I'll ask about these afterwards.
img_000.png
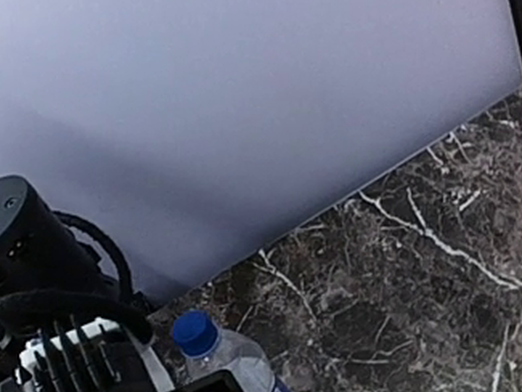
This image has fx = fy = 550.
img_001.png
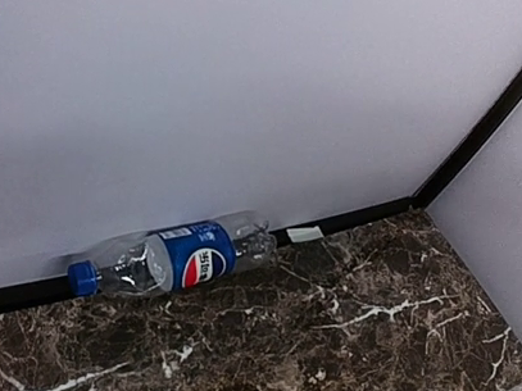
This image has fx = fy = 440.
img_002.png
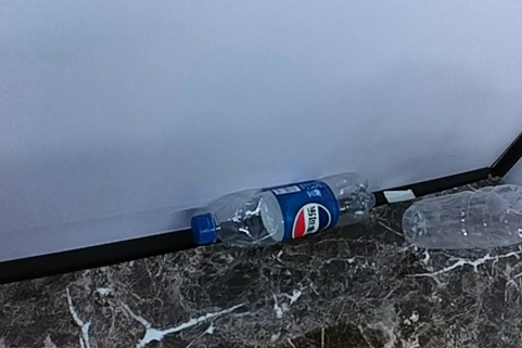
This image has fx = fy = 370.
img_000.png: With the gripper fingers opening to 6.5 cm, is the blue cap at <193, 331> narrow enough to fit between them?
Yes

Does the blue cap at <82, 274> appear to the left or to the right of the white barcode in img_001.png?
Left

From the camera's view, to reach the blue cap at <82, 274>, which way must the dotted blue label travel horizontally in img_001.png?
Left

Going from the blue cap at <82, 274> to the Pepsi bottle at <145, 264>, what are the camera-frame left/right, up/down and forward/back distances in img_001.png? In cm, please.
Right 5.5 cm; up 0.7 cm; forward 2.4 cm

